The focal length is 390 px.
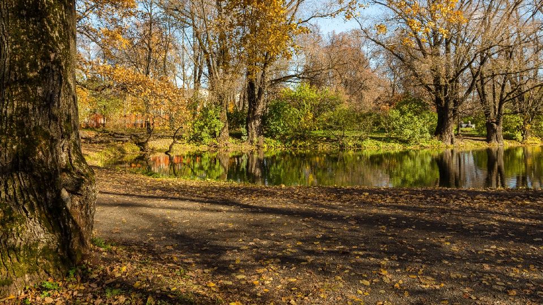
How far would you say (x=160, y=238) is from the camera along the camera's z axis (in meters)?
6.11

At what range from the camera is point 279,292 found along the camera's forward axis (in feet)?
14.4

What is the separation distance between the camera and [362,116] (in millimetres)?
31078

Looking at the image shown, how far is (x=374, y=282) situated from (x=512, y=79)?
3045 cm

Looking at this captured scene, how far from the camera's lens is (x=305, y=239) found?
20.2 feet

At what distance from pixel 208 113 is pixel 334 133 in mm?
10290

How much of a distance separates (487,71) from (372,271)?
28271 millimetres

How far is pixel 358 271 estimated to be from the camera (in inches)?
194

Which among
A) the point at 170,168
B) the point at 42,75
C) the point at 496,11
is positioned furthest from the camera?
the point at 496,11

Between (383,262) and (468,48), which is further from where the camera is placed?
(468,48)

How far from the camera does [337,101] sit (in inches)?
1220

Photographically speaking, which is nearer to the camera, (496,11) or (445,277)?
(445,277)

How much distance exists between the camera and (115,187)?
10.4 meters

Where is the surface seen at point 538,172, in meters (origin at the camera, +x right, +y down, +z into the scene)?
(11.27, 0.85, 16.62)

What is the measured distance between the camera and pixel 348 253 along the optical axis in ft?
18.1

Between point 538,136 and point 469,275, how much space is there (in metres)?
37.1

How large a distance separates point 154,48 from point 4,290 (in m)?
36.6

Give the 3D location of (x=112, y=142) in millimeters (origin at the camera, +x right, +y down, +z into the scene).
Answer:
(-10614, -700, 26375)

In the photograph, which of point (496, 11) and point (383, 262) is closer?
point (383, 262)

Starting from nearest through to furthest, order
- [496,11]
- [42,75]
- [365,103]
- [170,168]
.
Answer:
[42,75] → [170,168] → [496,11] → [365,103]

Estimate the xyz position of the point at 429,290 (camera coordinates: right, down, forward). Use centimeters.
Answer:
(177, 155, 442)

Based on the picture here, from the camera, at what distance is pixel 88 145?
78.8 ft

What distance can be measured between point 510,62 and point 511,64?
18 cm
